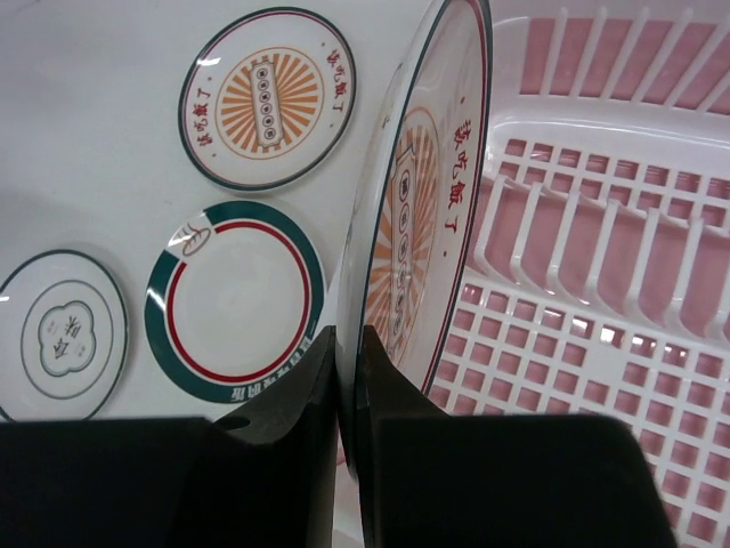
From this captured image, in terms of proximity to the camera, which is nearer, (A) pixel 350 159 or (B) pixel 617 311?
(B) pixel 617 311

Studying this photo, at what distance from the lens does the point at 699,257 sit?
0.301m

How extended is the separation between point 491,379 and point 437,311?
0.113 m

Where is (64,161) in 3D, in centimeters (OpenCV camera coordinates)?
(-32.8, -12.5, 48.3)

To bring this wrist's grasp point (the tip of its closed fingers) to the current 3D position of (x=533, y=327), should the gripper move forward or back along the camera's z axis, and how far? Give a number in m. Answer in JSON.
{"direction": "forward", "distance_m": 0.171}

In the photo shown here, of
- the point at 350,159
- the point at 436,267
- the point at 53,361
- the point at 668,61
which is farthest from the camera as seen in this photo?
the point at 53,361

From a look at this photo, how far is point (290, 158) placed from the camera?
407mm

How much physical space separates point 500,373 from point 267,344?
19.1 centimetres

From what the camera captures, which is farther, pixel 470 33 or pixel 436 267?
pixel 436 267

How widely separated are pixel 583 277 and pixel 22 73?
63.6 centimetres

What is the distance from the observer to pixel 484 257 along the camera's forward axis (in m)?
0.332

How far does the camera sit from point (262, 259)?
396 mm

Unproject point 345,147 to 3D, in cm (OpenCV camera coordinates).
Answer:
(-2.0, -11.4, 39.6)

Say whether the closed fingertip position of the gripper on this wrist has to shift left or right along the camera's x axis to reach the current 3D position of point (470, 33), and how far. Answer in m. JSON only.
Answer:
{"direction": "right", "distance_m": 0.044}

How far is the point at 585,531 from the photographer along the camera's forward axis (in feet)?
0.095

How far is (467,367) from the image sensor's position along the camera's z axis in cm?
32.8

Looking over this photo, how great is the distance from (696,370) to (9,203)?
662mm

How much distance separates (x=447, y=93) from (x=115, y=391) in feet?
1.347

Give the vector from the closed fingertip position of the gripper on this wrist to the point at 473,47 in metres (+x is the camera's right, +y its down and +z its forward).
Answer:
(0.047, -0.109, 0.025)

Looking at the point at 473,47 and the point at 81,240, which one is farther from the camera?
the point at 81,240

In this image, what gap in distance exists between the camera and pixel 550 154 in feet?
1.104

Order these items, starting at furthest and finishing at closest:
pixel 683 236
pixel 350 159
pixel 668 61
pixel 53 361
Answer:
pixel 53 361 > pixel 350 159 > pixel 683 236 > pixel 668 61

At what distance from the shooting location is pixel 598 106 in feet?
1.041

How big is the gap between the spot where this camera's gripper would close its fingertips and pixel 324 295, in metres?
0.221

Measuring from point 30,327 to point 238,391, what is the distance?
25.6 cm

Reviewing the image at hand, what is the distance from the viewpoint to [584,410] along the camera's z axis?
30.4 centimetres

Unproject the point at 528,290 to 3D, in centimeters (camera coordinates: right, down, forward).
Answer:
(11.7, 1.0, 32.5)
